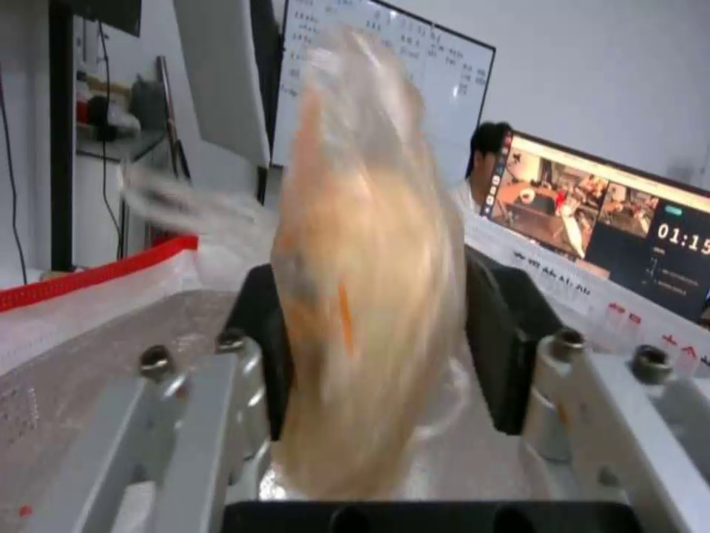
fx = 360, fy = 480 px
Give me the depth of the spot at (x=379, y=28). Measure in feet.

8.1 ft

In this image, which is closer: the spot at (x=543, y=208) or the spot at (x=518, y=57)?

the spot at (x=543, y=208)

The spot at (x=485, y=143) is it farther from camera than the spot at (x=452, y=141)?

no

